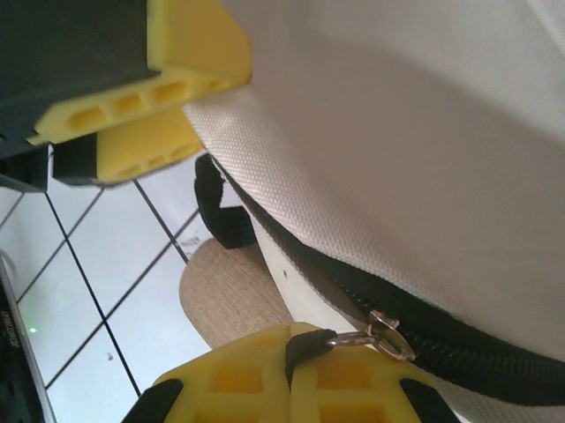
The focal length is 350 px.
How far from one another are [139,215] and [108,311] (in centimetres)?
8.8

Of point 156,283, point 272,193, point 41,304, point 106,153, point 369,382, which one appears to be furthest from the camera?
point 41,304

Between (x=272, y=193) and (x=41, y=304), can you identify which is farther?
(x=41, y=304)

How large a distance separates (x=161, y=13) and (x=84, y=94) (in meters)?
0.026

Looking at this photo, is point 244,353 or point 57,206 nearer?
point 244,353

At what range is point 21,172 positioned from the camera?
0.384 feet

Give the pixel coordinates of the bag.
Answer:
[388,167]

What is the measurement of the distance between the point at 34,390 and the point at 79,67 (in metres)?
0.367

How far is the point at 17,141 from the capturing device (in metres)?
0.085

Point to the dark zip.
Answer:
(441, 340)

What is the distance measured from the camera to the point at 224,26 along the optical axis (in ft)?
0.325

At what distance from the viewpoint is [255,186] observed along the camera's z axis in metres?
0.089

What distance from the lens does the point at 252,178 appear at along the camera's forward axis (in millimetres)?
89

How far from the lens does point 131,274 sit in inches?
11.51

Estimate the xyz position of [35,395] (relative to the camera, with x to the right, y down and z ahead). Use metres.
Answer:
(-0.229, 0.168, 0.321)

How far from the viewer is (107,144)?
0.445ft

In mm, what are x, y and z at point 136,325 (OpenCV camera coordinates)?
(-118, 90, 281)

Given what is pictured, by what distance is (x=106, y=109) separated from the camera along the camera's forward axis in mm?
88
